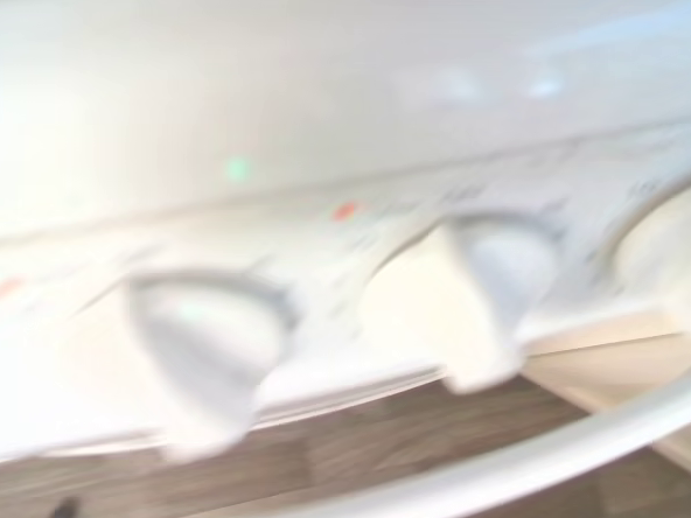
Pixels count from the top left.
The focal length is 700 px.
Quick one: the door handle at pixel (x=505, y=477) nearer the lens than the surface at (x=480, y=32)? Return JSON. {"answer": false}
